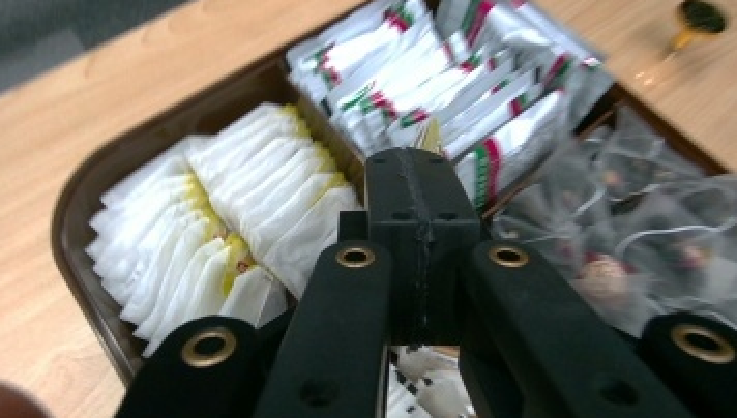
From where the camera stands, is the red-and-green sachets at pixel (452, 75) or the spot at pixel (15, 65) closer? The red-and-green sachets at pixel (452, 75).
Tell me the depth offset from the spot at pixel (259, 145) to the spot at pixel (290, 9). About 9.7 centimeters.
Let me know the depth of the spot at pixel (508, 46). About 22.6 centimeters.
Give me the depth of the spot at pixel (456, 116). About 21.1 centimeters.
